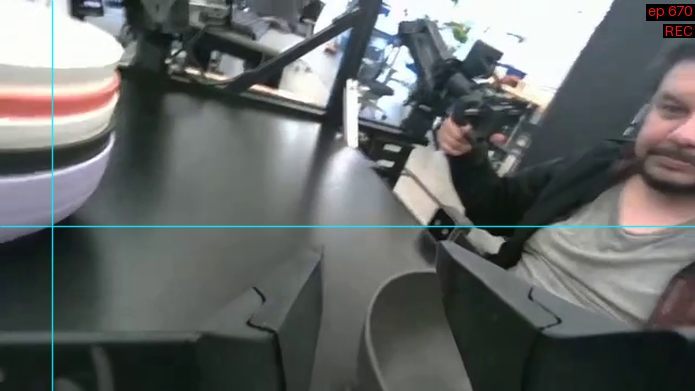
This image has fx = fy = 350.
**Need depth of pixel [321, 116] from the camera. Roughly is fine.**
78 cm, roughly.

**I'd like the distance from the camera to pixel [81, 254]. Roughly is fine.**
Estimated at 26 cm.

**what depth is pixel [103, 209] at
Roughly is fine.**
31 cm, roughly.

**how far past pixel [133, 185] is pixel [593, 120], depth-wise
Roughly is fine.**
Estimated 132 cm.

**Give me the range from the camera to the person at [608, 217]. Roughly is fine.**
It's 63 cm away.

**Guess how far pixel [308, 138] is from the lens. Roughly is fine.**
It's 65 cm away.

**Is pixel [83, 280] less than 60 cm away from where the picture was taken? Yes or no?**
Yes

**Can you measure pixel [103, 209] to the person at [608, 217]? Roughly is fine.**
I'd say 76 cm.

